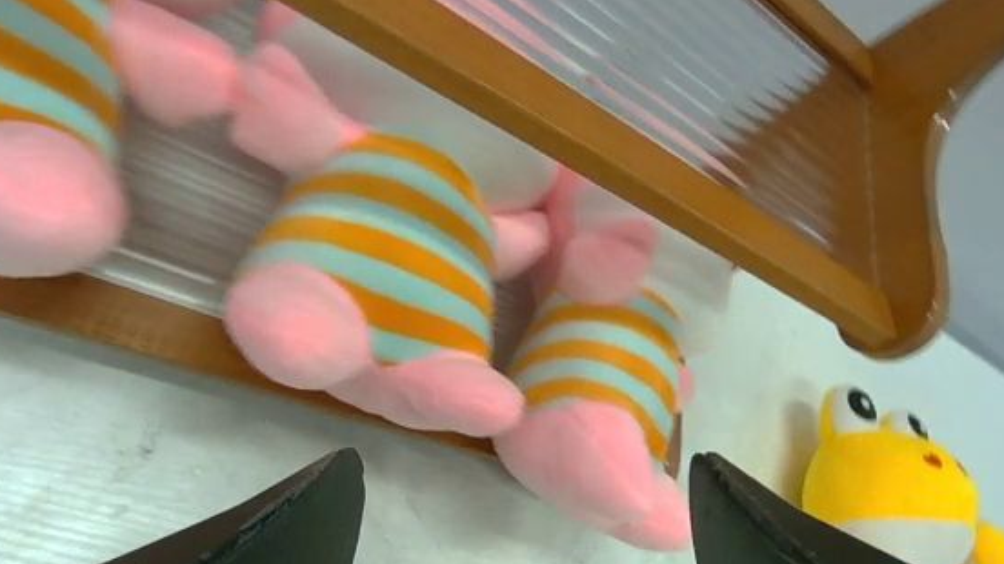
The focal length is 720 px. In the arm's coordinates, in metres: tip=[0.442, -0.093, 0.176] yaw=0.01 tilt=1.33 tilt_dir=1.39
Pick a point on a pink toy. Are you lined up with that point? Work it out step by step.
Pink toy: pixel (361, 297)
Spot straight below the gripper: (287, 550)
Error right in the picture ≈ -0.015 m, ignoring height (the point only appears right of the landing spot because of the viewpoint)
Error up in the picture ≈ 0.062 m
Picture right, in the arm's axes = (cos(yaw), sin(yaw)) = (cos(0.01), sin(0.01)) = (1.000, 0.010)
Picture up, in the arm's axes = (-sin(yaw), cos(yaw)) = (-0.010, 1.000)
Move = error right × picture right + error up × picture up = -0.015 × (1.000, 0.010) + 0.062 × (-0.010, 1.000) = (-0.016, 0.062) m
Target = tip + move = (0.442, -0.093) + (-0.016, 0.062) = (0.426, -0.031) m
Length of the move = √((-0.016)² + 0.062²) = 0.064 m
Lined up (within 0.02 m)? 0.064 ≥ 0.02, so no
